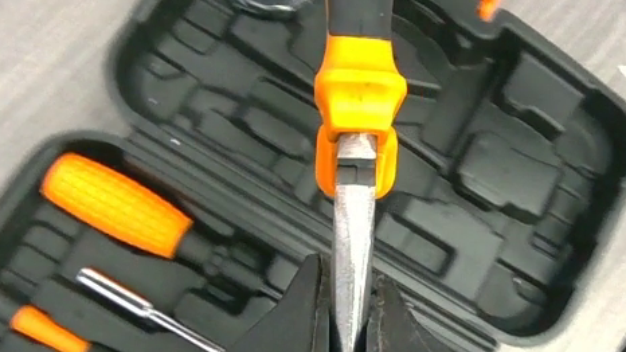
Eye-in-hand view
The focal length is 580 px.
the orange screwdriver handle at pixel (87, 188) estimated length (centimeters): 6.4
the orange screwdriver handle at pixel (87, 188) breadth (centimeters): 2.6
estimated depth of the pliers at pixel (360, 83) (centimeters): 12.6
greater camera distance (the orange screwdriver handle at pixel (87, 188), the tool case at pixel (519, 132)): tool case
